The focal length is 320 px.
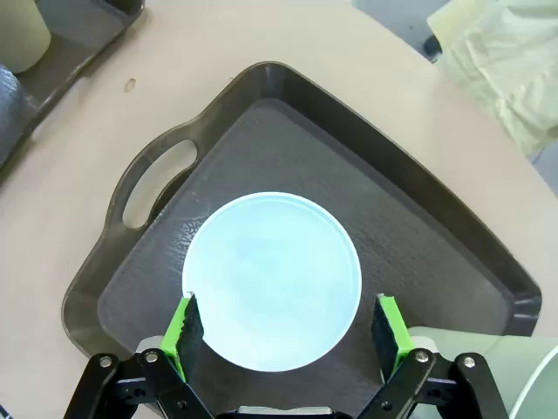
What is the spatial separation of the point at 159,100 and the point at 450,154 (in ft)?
0.94

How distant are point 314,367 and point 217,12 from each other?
1.151ft

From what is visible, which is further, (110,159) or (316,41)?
(316,41)

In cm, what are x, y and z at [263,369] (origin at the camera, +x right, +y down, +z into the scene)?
(-1.1, 9.3, 17.8)

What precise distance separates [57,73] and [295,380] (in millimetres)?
370

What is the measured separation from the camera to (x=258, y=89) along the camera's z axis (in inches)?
10.29

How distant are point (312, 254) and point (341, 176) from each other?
3.53 inches

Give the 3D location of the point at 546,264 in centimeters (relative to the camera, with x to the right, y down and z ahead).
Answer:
(32.7, 5.8, 29.1)

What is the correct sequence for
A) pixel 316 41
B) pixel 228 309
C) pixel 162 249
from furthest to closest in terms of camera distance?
1. pixel 316 41
2. pixel 162 249
3. pixel 228 309

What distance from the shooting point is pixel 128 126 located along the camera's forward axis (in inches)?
9.82

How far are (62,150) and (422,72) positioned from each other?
377 millimetres

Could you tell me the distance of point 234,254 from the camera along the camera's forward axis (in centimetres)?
19.9

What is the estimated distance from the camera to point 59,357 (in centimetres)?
21.1

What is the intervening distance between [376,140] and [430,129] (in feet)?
0.27

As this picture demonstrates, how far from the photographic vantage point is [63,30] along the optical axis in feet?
0.82

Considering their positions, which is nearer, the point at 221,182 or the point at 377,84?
the point at 221,182

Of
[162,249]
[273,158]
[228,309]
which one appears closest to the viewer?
[228,309]

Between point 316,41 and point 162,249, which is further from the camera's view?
point 316,41

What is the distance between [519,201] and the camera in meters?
0.30

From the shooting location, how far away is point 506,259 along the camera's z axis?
25.8 centimetres

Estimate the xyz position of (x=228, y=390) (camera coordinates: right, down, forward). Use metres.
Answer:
(-0.043, 0.139, 0.225)

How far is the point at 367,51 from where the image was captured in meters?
0.30

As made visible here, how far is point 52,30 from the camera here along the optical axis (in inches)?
9.80
